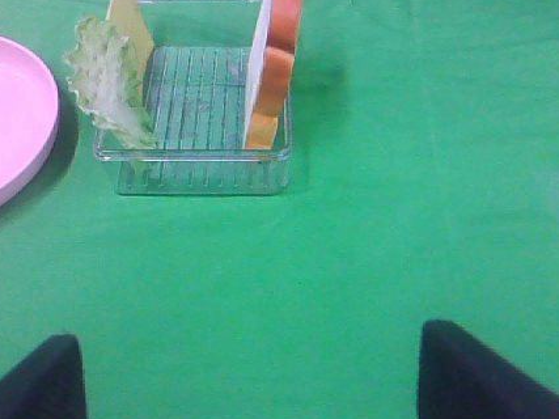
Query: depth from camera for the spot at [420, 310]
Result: I'd say 406 millimetres.
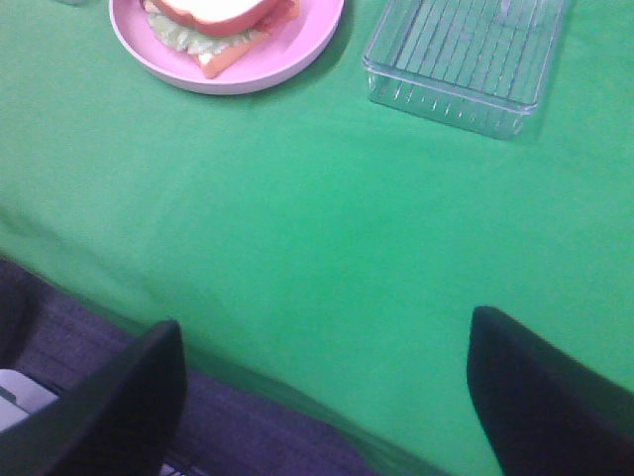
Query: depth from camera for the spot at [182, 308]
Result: I'd say 349 millimetres.
